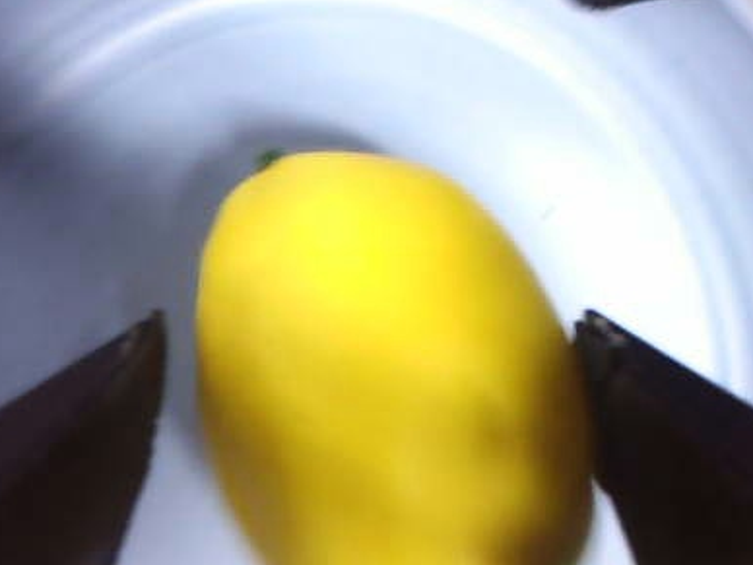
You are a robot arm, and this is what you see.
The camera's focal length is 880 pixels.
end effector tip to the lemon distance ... 2.4 cm
